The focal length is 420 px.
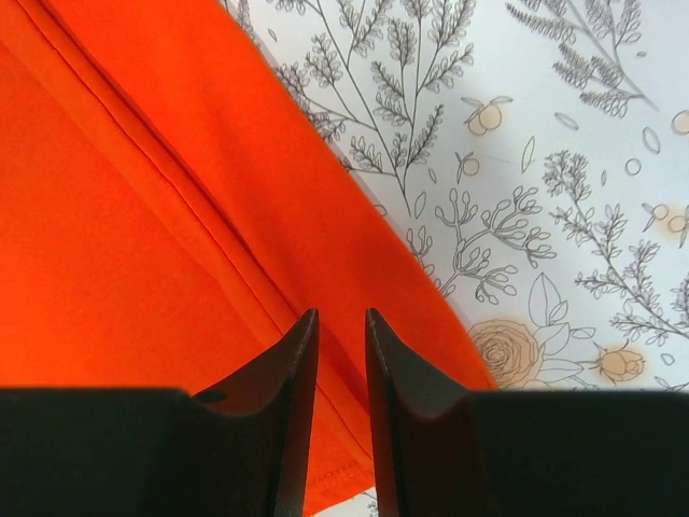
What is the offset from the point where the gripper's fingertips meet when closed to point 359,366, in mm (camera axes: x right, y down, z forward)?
(8, 30, 50)

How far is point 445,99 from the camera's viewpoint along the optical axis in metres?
0.17

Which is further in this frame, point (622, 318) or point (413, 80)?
point (622, 318)

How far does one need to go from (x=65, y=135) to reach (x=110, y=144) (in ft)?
0.07

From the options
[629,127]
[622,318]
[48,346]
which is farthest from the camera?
[48,346]

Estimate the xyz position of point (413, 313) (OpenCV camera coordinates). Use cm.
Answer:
(3.1, 2.3, 18.9)

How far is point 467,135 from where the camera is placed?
17.1 cm

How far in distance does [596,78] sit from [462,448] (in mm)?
172

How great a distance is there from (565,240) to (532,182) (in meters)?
0.03

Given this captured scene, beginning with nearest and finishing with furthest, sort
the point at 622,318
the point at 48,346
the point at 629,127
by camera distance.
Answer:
the point at 629,127 → the point at 622,318 → the point at 48,346

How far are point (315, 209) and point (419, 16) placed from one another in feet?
0.28

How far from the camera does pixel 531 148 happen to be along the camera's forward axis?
0.558 feet

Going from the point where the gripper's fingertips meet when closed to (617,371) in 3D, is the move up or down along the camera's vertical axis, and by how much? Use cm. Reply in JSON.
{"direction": "down", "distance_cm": 3.1}

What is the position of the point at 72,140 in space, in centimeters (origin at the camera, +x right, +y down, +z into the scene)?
(-12.0, -5.4, 18.5)

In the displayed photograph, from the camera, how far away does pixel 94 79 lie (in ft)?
0.57

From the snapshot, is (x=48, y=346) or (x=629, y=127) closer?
(x=629, y=127)

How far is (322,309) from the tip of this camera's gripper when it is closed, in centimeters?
4.4

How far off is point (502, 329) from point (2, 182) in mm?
241

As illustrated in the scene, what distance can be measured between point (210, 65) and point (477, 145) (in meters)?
0.11

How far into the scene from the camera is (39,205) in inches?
7.72

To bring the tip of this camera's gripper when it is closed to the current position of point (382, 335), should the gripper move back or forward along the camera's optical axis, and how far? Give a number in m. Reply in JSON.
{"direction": "back", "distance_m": 0.034}

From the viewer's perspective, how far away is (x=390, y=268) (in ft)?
0.61

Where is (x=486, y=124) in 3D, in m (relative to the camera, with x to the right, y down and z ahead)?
(0.057, -0.056, 0.169)

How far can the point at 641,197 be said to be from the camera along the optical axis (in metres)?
0.17

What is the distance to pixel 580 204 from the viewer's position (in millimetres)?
175

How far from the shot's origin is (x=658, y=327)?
0.19m
